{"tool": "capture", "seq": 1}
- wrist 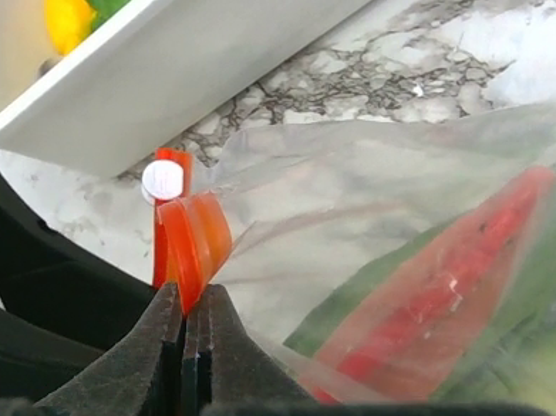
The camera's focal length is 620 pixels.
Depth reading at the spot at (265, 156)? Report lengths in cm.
45.5 centimetres.
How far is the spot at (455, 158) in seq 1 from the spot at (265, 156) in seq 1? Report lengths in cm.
13.8 centimetres.
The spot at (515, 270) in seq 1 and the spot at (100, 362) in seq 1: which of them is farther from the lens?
The spot at (515, 270) in seq 1.
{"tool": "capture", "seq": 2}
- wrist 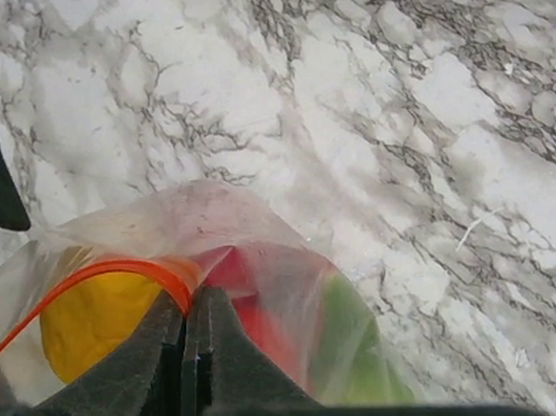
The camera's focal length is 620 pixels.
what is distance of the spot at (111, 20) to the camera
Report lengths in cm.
49.2 centimetres.
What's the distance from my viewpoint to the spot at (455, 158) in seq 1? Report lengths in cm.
38.0 centimetres.
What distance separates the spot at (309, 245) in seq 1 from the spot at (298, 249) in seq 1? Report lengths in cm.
0.8 centimetres.
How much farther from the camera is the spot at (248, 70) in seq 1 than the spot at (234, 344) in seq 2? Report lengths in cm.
35.0 centimetres.
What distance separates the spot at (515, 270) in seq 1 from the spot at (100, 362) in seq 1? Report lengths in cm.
23.2 centimetres.
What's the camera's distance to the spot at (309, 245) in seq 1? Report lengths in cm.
40.9 centimetres.
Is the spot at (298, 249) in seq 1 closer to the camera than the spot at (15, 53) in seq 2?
Yes.
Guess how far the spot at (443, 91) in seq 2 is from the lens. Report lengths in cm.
43.0 centimetres.
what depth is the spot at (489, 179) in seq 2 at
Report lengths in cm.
40.4 centimetres.
